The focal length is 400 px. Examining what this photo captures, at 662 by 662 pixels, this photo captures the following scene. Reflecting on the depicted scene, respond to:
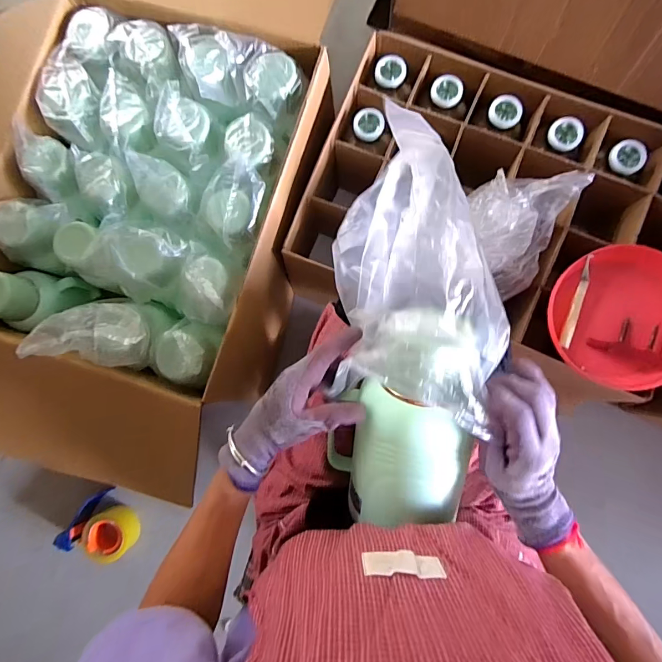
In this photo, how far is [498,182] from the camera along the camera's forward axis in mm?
664

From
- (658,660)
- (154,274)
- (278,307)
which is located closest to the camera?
(658,660)

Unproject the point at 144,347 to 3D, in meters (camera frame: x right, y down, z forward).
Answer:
(-0.305, 0.028, 0.648)

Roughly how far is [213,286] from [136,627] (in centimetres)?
44.6

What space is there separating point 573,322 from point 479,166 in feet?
1.09

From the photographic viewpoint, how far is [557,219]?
68.7 centimetres

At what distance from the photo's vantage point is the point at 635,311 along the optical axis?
663 mm

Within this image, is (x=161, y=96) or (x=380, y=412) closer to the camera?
(x=380, y=412)

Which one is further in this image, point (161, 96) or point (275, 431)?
point (161, 96)

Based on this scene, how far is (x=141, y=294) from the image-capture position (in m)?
0.72

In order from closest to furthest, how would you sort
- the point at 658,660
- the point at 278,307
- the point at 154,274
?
1. the point at 658,660
2. the point at 154,274
3. the point at 278,307

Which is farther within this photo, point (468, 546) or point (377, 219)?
point (377, 219)

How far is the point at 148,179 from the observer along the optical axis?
0.68 metres

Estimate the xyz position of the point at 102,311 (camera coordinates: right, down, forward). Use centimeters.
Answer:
(-36.7, -3.1, 63.6)

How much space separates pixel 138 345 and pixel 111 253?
16.0 cm

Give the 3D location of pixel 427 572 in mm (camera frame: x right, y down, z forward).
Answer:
(74, 186, 305)

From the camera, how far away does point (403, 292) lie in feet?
1.16

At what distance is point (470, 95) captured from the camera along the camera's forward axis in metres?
0.73

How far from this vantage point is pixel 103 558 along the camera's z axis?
0.82 metres

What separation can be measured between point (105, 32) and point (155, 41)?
0.10 meters

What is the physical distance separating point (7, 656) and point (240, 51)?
75.76 inches

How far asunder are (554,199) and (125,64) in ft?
2.62

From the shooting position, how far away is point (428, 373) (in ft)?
1.09
